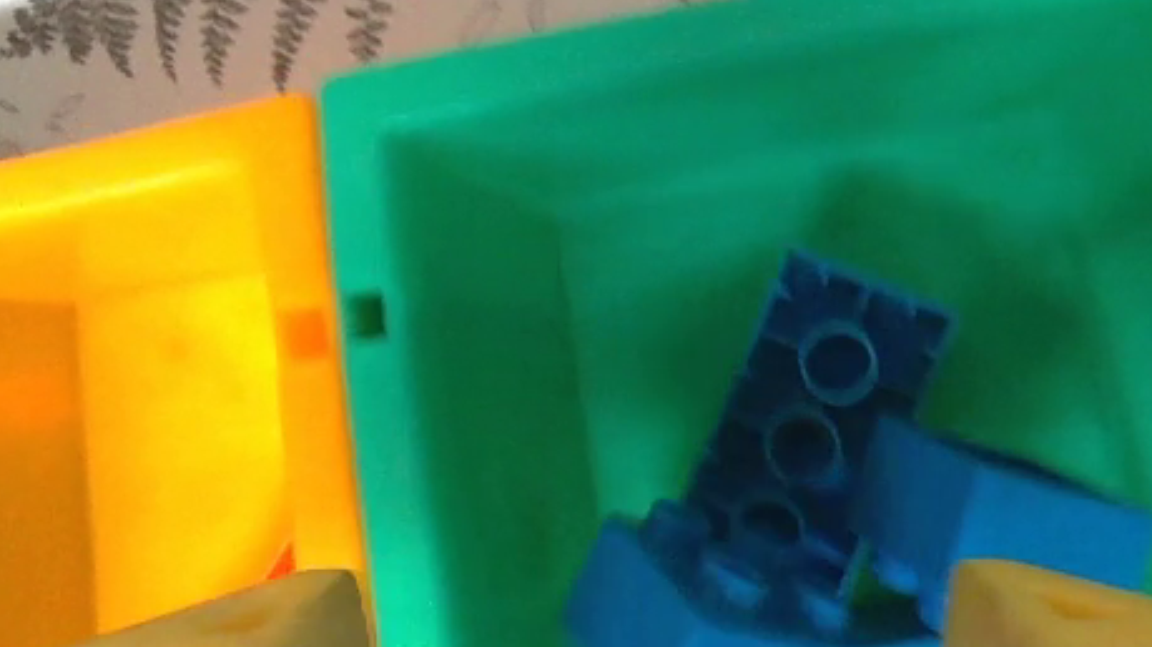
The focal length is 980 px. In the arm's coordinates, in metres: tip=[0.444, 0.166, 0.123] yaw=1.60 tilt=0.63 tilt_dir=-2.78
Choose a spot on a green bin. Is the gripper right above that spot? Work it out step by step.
Green bin: pixel (463, 389)
Spot straight below the gripper: (759, 509)
Offset right in the picture ~ -0.037 m
Offset up in the picture ~ 0.021 m
Picture right, in the arm's axes = (cos(yaw), sin(yaw)) = (cos(1.60), sin(1.60)) = (-0.029, 1.000)
Picture up, in the arm's axes = (-sin(yaw), cos(yaw)) = (-1.000, -0.029)
Move = offset right * picture right + offset up * picture up = -0.037 * (-0.029, 1.000) + 0.021 * (-1.000, -0.029) = (-0.020, -0.038) m
Target = tip + move = (0.444, 0.166) + (-0.020, -0.038) = (0.424, 0.128) m
Length of the move = sqrt((-0.020)**2 + (-0.038)**2) = 0.043 m
Lined up (within 0.02 m)? 0.043 >= 0.02, so no
